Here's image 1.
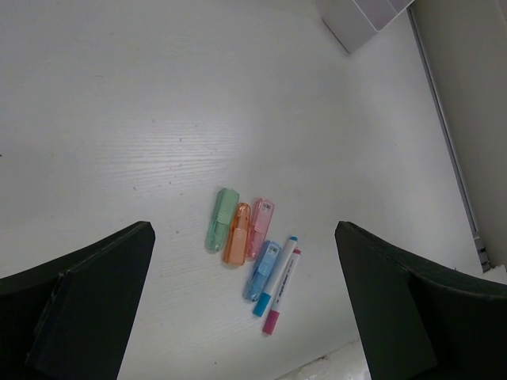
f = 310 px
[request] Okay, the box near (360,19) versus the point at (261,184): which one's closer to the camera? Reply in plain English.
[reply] The point at (261,184) is in front.
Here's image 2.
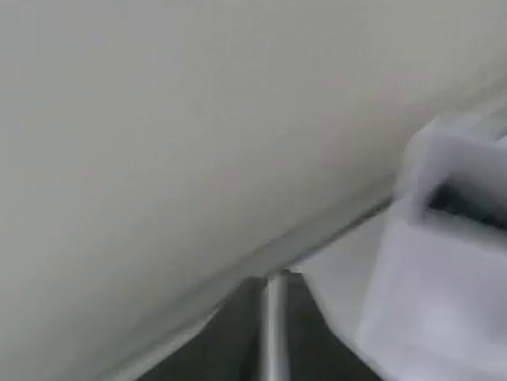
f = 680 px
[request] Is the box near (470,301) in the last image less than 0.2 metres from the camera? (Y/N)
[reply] N
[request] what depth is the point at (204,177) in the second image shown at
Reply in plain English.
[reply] It's about 0.425 metres away.
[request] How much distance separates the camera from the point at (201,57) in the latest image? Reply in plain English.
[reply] Maybe 0.354 metres.
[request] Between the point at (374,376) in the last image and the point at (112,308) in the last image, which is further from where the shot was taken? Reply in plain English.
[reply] The point at (112,308) in the last image lies farther out.
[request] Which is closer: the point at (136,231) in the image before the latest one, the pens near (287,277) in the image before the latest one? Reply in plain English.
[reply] The point at (136,231) in the image before the latest one is closer.
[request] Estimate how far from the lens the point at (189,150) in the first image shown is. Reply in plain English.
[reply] The camera is 0.413 metres from the point at (189,150) in the first image shown.
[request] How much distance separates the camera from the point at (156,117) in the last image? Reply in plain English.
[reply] Looks like 0.372 metres.
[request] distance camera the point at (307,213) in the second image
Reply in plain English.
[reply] Roughly 0.502 metres from the viewpoint.
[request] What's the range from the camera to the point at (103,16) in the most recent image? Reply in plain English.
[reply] It's 0.312 metres away.
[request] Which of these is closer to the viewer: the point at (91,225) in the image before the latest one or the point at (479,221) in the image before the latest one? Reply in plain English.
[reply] Closer: the point at (91,225) in the image before the latest one
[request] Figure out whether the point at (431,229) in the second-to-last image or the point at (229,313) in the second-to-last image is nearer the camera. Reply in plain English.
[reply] That would be the point at (229,313) in the second-to-last image.
